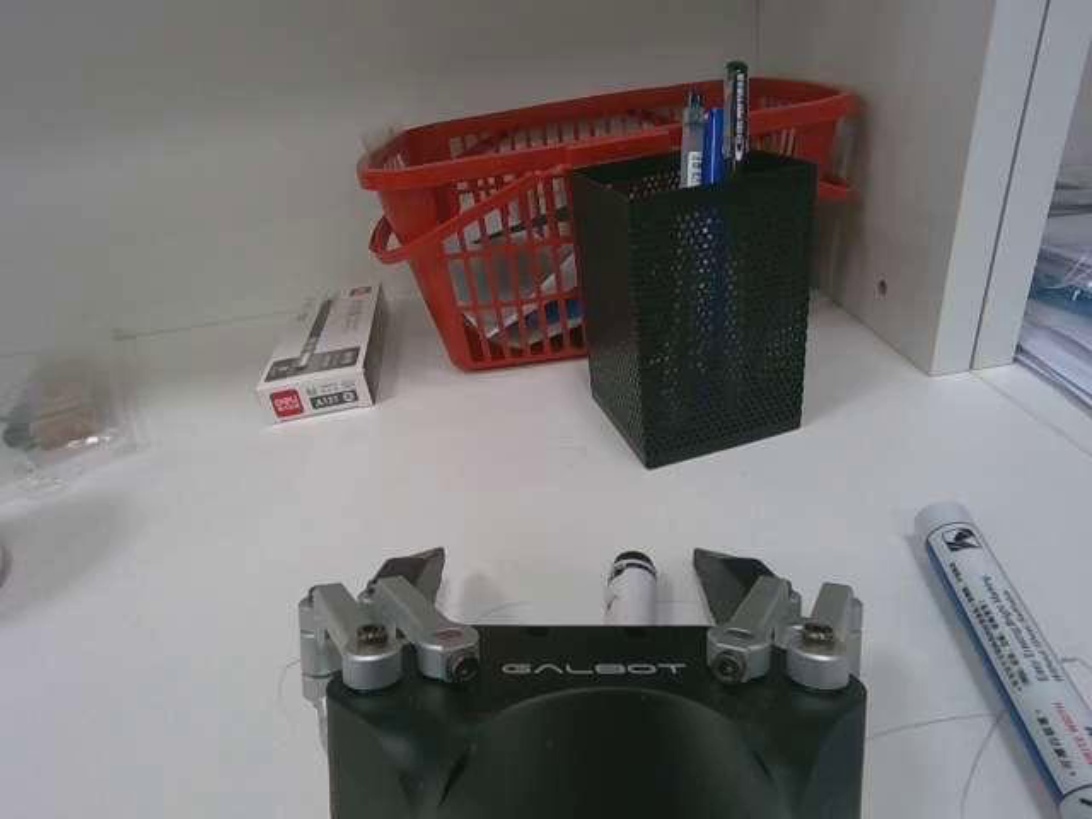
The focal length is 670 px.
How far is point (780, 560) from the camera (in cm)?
22.0
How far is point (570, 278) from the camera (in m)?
0.34
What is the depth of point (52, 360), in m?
0.45
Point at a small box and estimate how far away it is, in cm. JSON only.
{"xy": [321, 350], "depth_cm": 37.7}
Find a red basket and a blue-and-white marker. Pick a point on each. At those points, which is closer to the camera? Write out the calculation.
Red basket: pixel (514, 205), depth: about 31.6 cm
Blue-and-white marker: pixel (1007, 640), depth: about 16.8 cm
Compare the depths: 16.8 < 31.6
Closer: blue-and-white marker
